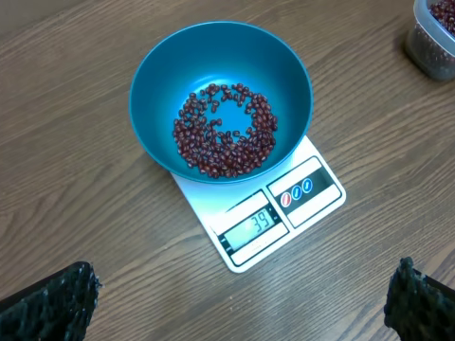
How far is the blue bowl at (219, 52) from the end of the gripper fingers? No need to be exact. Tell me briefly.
Distance is 29 centimetres.
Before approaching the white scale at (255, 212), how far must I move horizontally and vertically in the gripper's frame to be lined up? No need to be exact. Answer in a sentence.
The gripper should go 1 centimetre to the right and 11 centimetres down.
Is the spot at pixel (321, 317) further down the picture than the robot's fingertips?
Yes.
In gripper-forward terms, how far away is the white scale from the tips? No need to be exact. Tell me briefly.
I'd say 21 centimetres.
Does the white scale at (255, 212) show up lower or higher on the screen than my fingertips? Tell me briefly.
The white scale at (255, 212) is higher in the photo.
